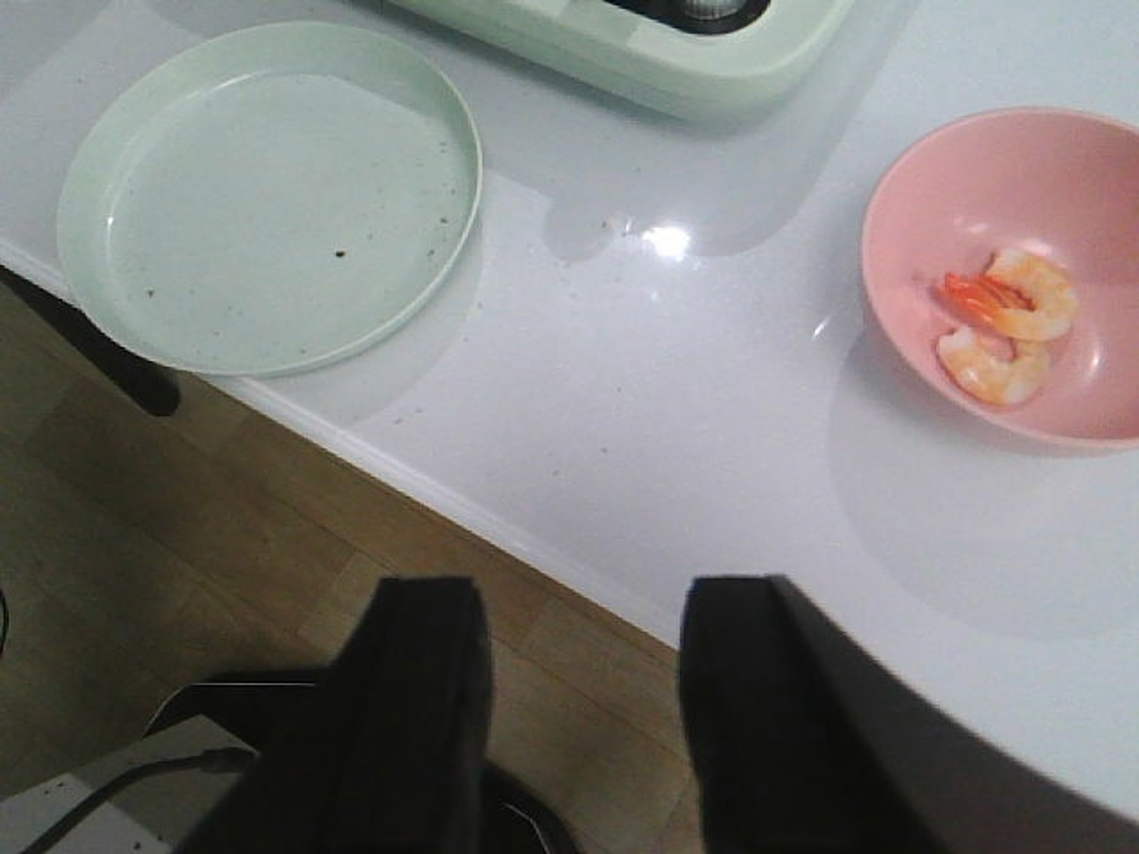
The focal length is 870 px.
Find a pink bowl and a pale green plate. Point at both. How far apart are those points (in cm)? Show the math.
Pink bowl: pixel (1042, 182), depth ≈ 33.9 cm
Pale green plate: pixel (271, 200), depth ≈ 40.3 cm
Gap across the image ≈ 31.7 cm
Depth gap = 40.3 - 33.9 = 6.4 cm
Distance = √(gap across the image² + depth gap²) = √(31.7² + 6.4²) = 32.3 cm
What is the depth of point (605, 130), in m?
0.409
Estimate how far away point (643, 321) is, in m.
0.370
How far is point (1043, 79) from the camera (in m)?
0.405
